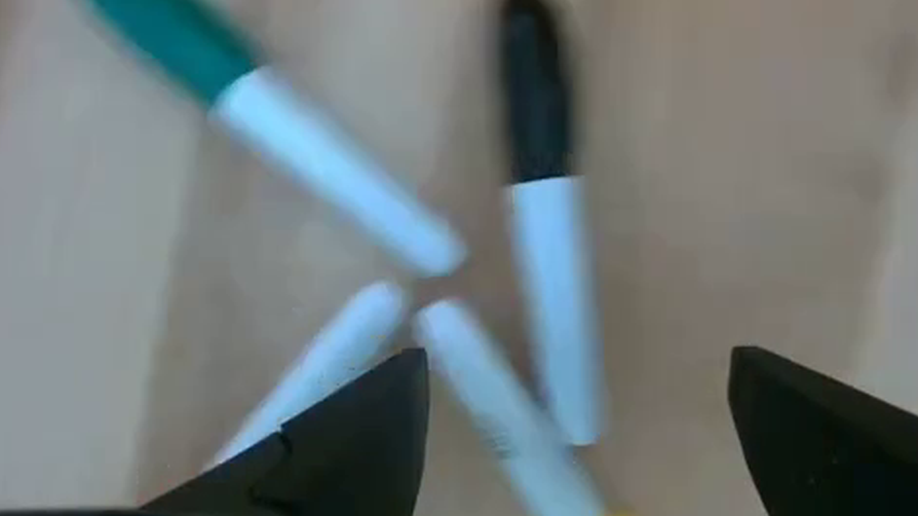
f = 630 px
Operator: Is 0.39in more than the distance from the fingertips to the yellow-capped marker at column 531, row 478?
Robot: No.
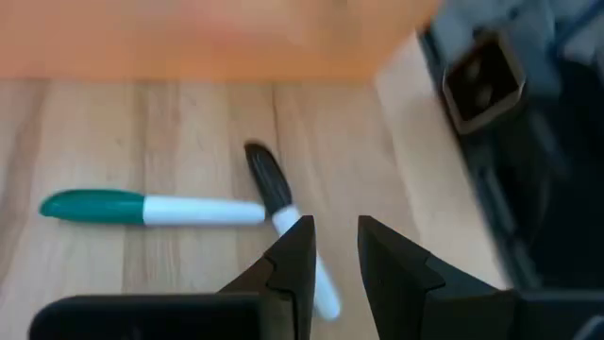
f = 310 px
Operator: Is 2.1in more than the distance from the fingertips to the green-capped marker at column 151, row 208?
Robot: No.
